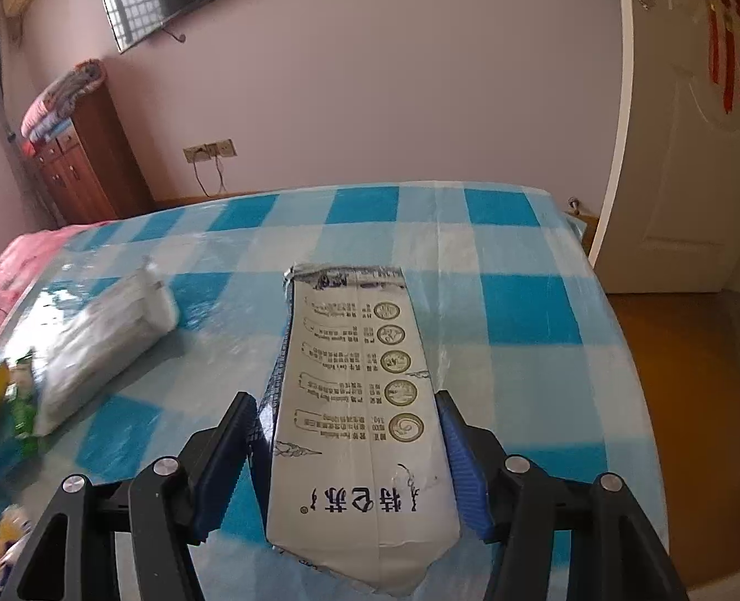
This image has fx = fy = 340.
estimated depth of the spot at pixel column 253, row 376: 168 mm
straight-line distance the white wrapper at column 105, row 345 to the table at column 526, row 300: 258 mm
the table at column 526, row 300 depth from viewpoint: 187 mm
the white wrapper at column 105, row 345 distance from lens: 163 mm
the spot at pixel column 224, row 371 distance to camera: 172 mm
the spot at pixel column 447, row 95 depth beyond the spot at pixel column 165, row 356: 833 mm
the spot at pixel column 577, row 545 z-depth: 56 mm
